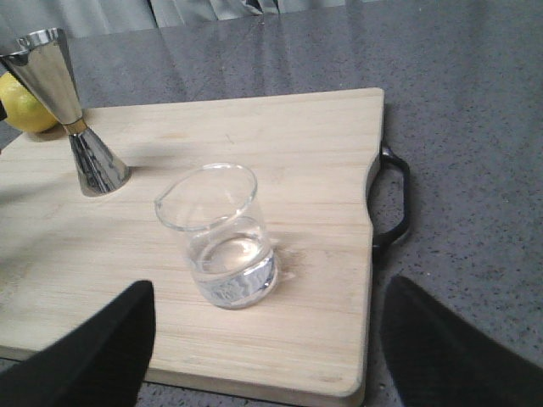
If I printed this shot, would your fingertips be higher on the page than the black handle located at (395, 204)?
Nope.

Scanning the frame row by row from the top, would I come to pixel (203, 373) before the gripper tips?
Nope.

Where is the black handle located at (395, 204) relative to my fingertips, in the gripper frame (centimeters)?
Move the gripper 8.2 centimeters right, 3.2 centimeters down and 15.6 centimeters forward.

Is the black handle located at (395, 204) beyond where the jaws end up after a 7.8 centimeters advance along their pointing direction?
yep

